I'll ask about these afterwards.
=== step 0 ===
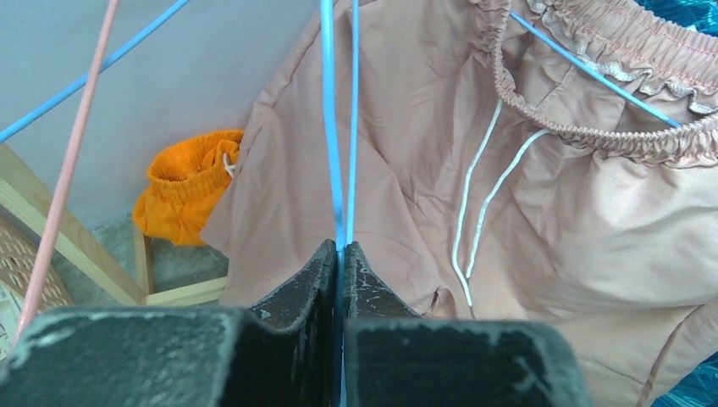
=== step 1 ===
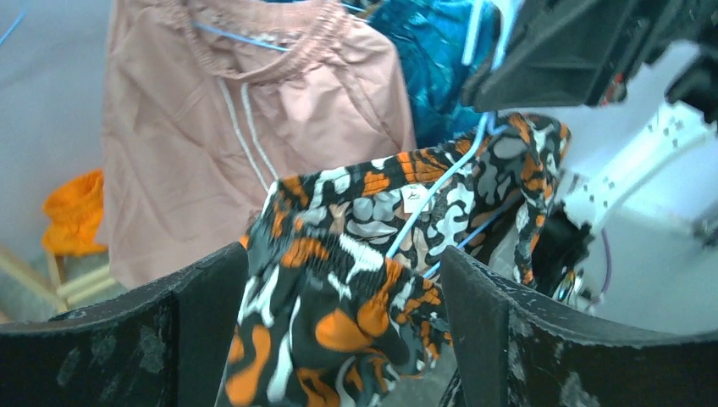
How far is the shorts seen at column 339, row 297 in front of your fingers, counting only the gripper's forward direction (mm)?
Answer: 9 mm
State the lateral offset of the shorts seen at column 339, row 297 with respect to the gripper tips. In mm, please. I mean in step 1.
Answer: left by 4 mm
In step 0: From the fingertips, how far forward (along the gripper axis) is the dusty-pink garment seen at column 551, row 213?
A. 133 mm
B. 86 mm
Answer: A.
